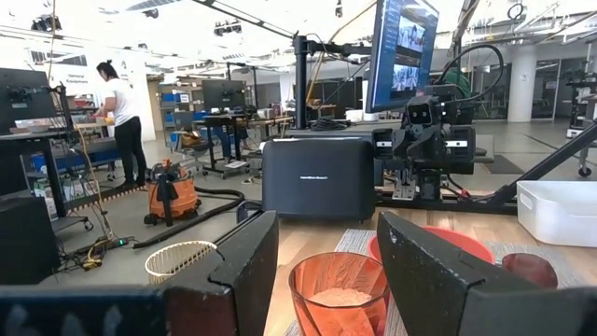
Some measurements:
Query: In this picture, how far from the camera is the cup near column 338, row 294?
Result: 11.8in
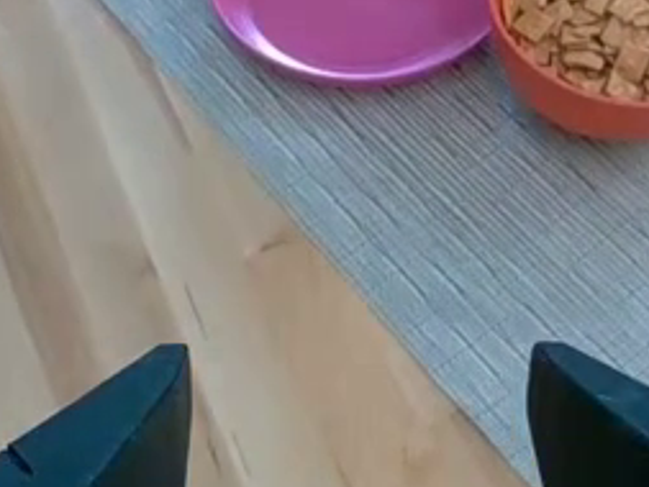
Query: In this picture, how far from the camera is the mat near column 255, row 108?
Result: 19.7in
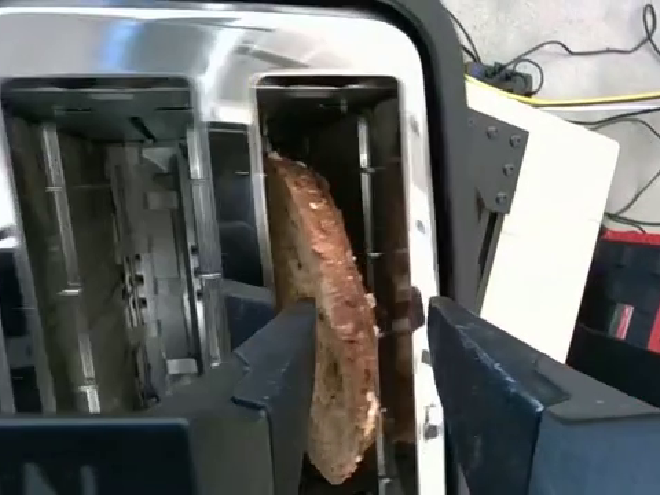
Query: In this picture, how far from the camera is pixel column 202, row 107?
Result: 3.8in
